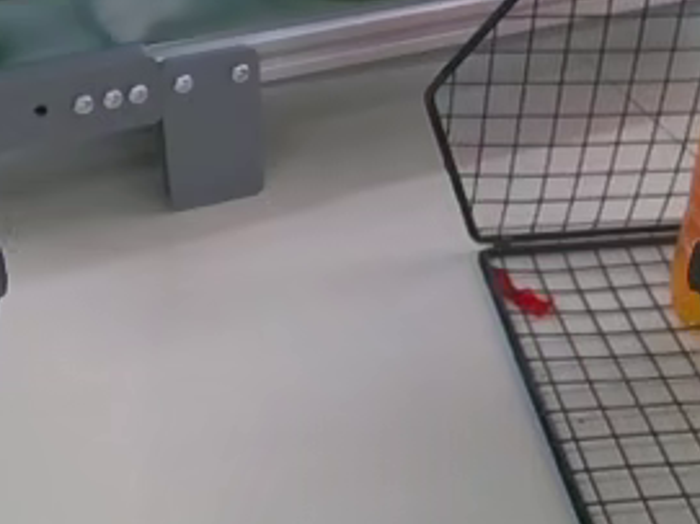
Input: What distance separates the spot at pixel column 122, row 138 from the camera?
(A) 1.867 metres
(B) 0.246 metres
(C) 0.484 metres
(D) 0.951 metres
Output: C
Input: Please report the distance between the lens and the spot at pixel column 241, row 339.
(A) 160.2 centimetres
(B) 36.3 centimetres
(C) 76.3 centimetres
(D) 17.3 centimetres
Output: B
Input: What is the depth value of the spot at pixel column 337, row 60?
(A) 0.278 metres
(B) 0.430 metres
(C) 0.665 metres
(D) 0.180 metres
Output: B
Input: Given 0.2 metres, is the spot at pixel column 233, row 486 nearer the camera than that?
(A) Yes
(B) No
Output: B
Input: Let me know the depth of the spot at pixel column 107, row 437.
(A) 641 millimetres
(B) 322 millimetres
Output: B
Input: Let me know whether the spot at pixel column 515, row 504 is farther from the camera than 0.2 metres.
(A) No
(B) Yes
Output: B
